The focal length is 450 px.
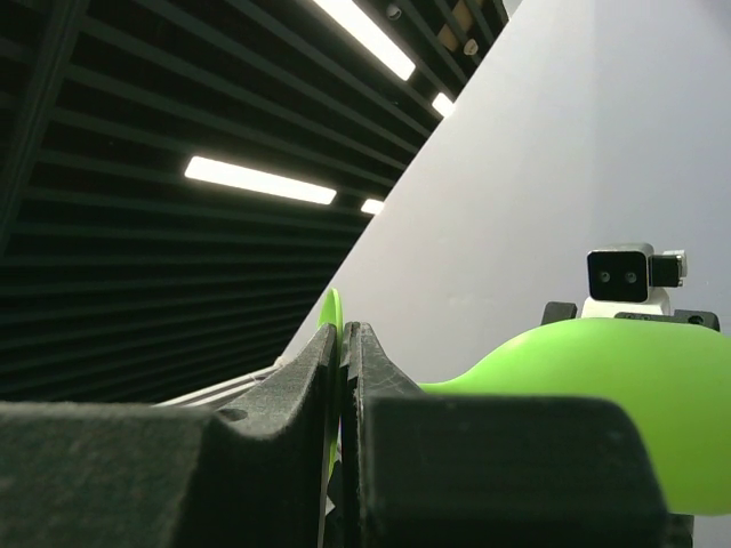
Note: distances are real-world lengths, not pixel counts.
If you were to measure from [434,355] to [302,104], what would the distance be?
179.0 centimetres

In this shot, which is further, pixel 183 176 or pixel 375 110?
pixel 375 110

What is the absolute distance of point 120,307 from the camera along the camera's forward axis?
2243 millimetres

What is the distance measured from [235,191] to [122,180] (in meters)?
0.60

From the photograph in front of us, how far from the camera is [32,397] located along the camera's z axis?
7.217 feet

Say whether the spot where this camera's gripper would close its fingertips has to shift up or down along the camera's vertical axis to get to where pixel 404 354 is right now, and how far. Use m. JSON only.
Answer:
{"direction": "down", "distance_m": 0.132}

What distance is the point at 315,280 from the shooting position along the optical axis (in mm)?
3594

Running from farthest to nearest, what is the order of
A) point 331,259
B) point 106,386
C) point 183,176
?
1. point 331,259
2. point 106,386
3. point 183,176

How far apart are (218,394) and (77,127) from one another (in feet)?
4.04

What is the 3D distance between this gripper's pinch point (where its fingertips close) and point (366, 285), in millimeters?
768

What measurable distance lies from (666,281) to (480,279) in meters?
0.48

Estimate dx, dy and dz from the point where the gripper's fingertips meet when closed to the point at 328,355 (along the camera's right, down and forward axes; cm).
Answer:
(-0.2, 0.3, -3.5)

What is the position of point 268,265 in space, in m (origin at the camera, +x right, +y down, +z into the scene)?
(-0.651, -0.085, 3.006)

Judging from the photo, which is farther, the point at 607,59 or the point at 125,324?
the point at 125,324

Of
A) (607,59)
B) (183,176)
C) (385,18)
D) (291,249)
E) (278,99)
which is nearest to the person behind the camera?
(607,59)

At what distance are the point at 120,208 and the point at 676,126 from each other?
77.18 inches

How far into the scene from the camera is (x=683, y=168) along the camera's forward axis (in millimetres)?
643

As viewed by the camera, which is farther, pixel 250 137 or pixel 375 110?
pixel 375 110

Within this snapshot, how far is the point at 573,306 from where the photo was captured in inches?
13.46

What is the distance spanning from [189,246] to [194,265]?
176mm

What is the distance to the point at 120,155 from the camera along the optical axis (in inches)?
68.20

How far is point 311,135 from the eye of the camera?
245.8 centimetres

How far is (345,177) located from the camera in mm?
2978

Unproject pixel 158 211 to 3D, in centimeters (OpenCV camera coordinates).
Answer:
(-93.2, -29.8, 200.2)

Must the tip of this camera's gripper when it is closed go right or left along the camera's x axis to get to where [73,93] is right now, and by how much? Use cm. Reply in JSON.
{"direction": "left", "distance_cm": 95.4}

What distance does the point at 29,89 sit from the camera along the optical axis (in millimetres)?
1287

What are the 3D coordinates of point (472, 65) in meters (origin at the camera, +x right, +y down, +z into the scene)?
(0.744, -1.493, 3.135)
